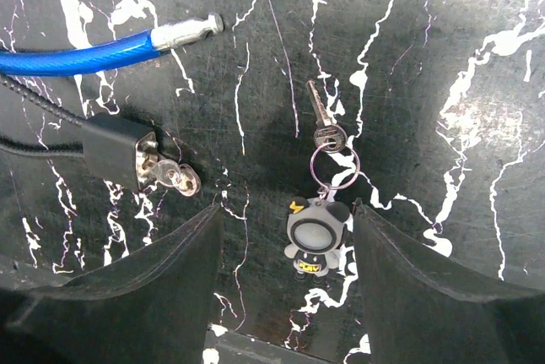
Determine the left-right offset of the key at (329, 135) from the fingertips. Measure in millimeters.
The lateral move that lines the hand up with the key at (329, 135) is 20 millimeters right.
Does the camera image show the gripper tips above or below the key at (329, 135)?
In the camera image, the gripper tips are below the key at (329, 135).
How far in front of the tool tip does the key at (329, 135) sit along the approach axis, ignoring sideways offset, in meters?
The approach depth from the fingertips to the key at (329, 135) is about 0.037 meters.
